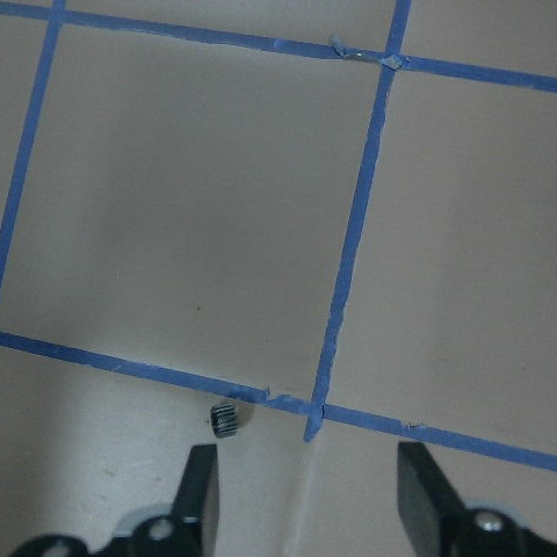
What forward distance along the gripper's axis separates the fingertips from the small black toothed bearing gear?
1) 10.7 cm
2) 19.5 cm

2)

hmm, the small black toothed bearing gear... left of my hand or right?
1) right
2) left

2)

